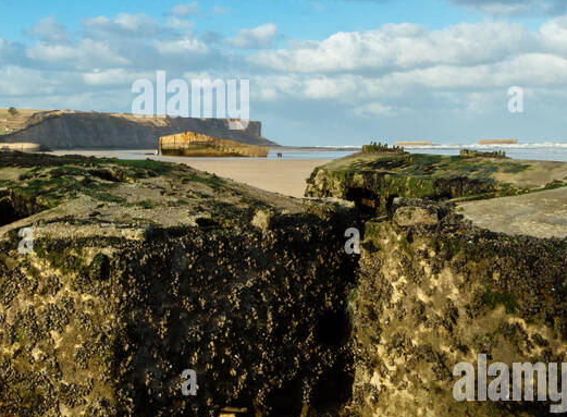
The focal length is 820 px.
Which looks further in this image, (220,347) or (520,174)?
(520,174)

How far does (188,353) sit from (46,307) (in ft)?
3.87

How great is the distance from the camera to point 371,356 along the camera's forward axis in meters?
7.36

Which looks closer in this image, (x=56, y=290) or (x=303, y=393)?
(x=56, y=290)

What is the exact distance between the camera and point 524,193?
8300mm

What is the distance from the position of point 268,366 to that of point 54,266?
2065mm

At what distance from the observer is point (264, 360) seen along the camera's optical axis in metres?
7.15

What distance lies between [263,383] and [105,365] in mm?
1586

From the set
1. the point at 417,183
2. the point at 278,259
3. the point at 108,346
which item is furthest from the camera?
the point at 417,183

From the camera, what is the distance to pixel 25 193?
308 inches

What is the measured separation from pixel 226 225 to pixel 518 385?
2.58 metres

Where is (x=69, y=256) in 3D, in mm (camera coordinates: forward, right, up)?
(6278, -1672, -375)

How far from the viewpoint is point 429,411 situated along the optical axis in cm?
697

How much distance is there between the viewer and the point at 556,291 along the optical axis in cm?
634

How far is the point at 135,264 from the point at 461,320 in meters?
2.60

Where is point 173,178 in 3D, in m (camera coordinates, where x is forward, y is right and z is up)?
(8.70, -1.18, 0.33)

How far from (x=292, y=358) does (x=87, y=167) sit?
129 inches

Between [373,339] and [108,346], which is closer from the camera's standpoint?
[108,346]

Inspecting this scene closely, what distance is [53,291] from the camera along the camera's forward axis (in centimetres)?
626

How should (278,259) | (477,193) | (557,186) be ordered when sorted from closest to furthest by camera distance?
1. (278,259)
2. (557,186)
3. (477,193)

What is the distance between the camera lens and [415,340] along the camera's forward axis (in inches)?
275

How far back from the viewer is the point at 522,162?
1311cm

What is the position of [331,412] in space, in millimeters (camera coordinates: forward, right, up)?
(7766, 414, -1854)
